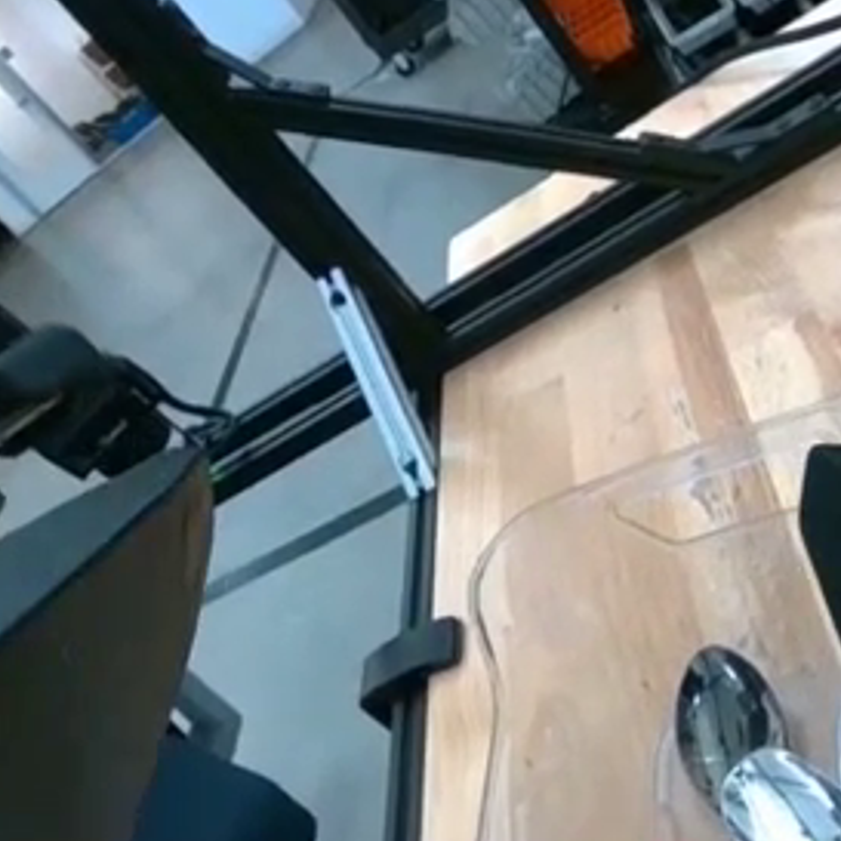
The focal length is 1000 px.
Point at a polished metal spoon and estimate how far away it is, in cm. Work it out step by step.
Location: (728, 706)
Endpoints: (678, 747), (763, 680)
Apparent span = sqrt((763 - 678)^2 + (747 - 680)^2) = 108 px
Real span ≈ 3.9 cm
Depth = focal length * real span / apparent span = 1000 * 3.9 / 108 = 36.1 cm
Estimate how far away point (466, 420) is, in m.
0.63
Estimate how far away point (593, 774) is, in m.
0.38
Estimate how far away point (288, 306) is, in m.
3.46
